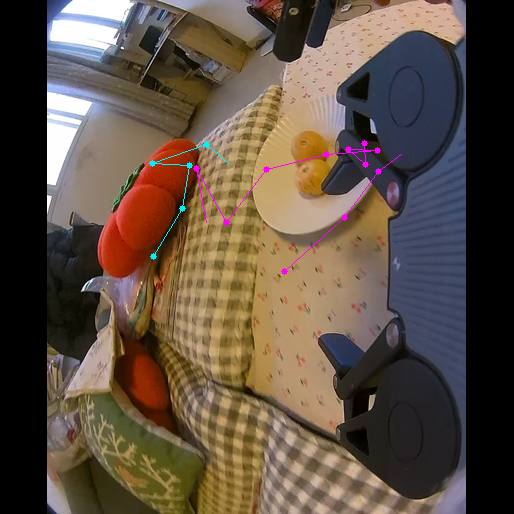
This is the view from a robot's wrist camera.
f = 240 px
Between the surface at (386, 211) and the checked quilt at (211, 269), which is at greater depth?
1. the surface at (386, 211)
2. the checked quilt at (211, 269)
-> 2
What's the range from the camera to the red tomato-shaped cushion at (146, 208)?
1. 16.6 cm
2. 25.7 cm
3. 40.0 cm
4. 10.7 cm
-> 3
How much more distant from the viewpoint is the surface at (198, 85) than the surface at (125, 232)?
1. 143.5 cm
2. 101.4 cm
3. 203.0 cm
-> 1
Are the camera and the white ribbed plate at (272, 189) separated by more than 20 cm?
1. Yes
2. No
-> 1
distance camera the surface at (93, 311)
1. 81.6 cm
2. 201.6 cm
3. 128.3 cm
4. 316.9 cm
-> 1
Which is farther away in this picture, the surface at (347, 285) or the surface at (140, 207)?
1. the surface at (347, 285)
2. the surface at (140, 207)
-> 2
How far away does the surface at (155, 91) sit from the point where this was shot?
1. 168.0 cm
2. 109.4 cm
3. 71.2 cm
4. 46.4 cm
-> 1
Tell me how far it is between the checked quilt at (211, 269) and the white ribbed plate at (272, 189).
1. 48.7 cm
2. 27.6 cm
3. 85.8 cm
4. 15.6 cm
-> 4
